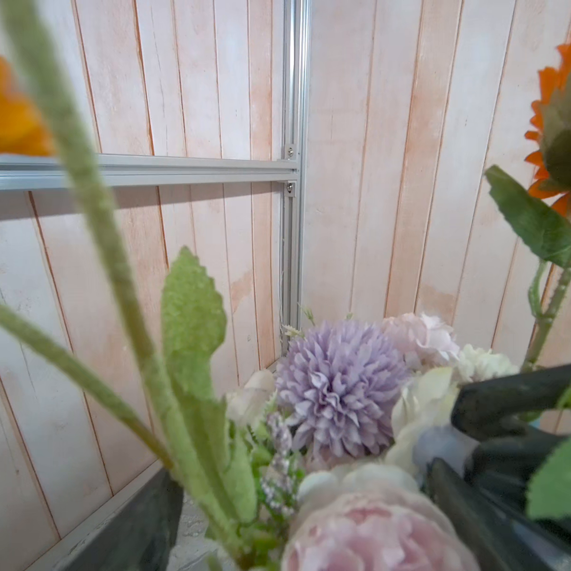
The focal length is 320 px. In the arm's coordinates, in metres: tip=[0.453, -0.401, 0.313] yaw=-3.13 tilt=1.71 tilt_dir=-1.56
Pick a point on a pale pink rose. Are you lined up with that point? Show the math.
Pale pink rose: at (411, 530)
Where the gripper would land if lowered straight down: (300, 500)
Offset right in the image ≈ 0.029 m
Offset up in the image ≈ -0.013 m
Image right, in the arm's axes = (cos(yaw), sin(yaw)) = (cos(-3.13), sin(-3.13)) = (-1.000, -0.012)
Image up, in the arm's axes = (-sin(yaw), cos(yaw)) = (0.012, -1.000)
Move = offset right · image right + offset up · image up = 0.029 · (-1.000, -0.012) + (-0.013) · (0.012, -1.000) = (-0.029, 0.013) m
Target = tip + move = (0.453, -0.401) + (-0.029, 0.013) = (0.424, -0.388) m
Distance to move = √((-0.029)² + 0.013²) = 0.032 m
Lined up (within 0.02 m)? 0.032 ≥ 0.02, so no
